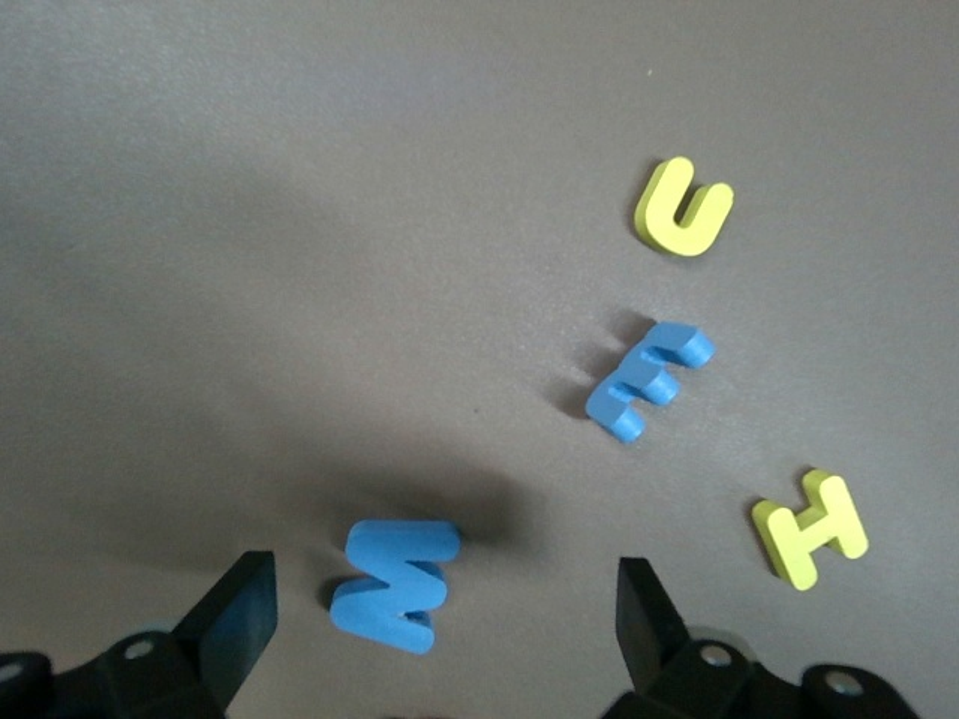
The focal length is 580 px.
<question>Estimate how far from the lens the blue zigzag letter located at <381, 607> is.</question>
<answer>16.6 centimeters</answer>
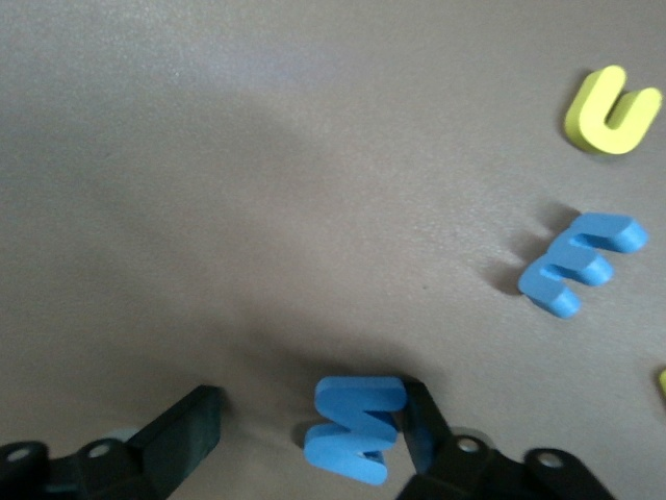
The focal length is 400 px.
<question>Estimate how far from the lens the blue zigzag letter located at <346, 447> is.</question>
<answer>14.1 centimeters</answer>
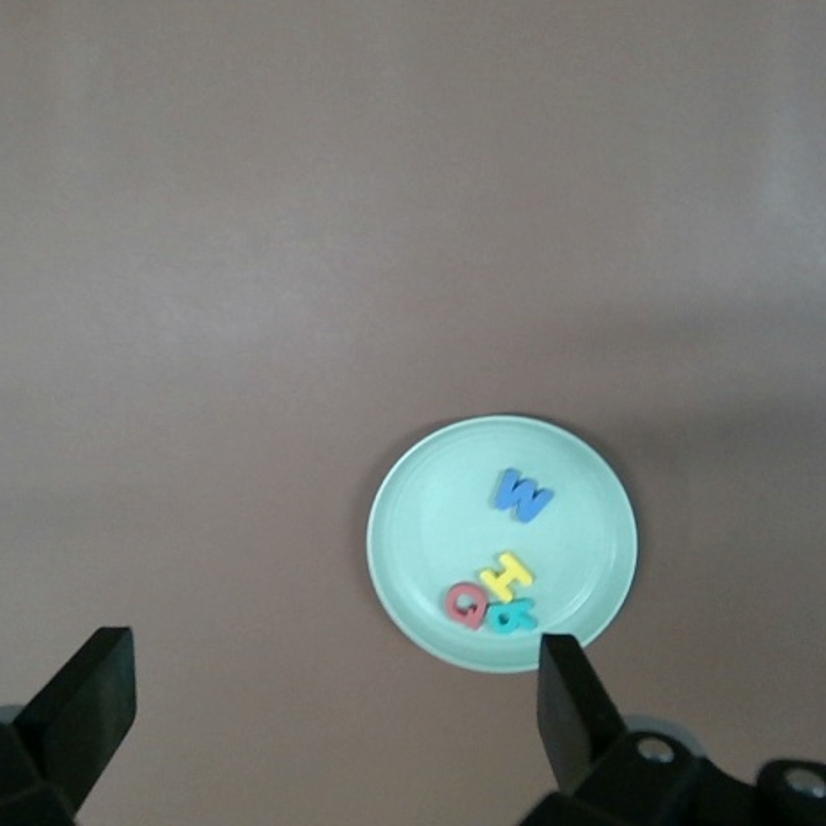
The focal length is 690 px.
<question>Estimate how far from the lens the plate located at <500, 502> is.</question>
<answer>52.9 centimeters</answer>
